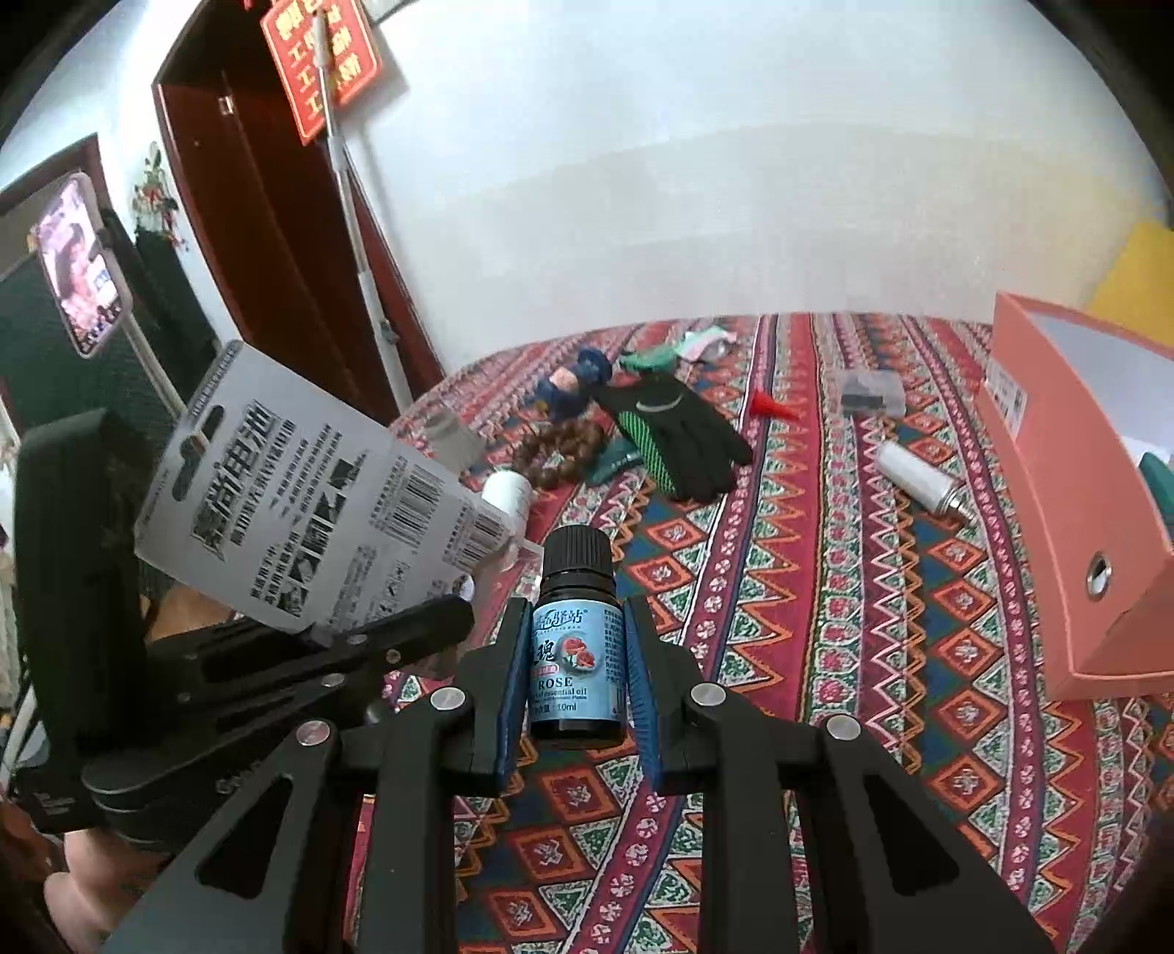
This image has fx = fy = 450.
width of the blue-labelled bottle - 22 mm.
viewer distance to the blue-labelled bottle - 101 mm.
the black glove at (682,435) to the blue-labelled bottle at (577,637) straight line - 316 mm.
